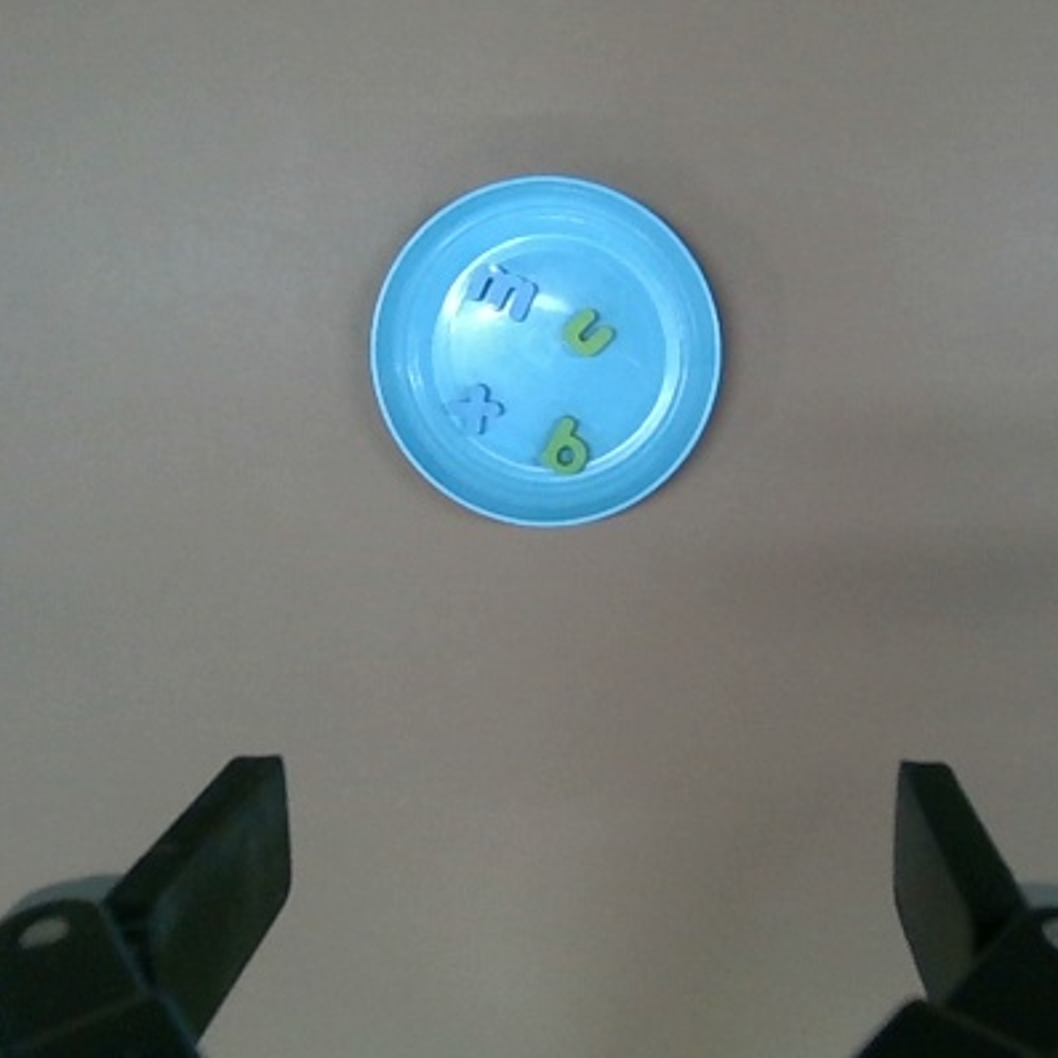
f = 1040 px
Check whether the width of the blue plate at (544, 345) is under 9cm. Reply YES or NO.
NO
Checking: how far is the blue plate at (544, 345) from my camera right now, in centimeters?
about 60.9cm
